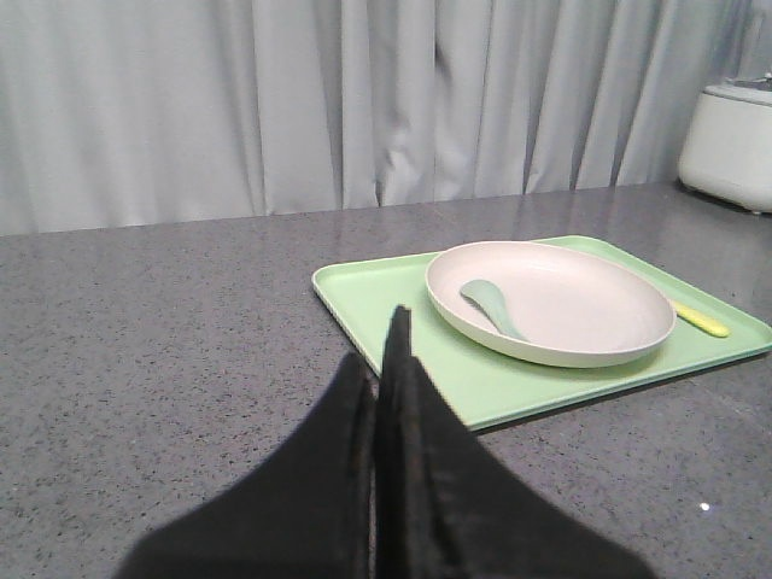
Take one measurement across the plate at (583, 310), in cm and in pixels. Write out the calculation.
Physical span ~ 21.4 cm
Opposite edges: (426, 284), (674, 326)
Span in pixels = sqrt((674 - 426)**2 + (326 - 284)**2) = 252 px
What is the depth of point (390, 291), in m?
0.592
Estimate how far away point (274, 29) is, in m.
0.685
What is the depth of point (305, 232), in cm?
73.4
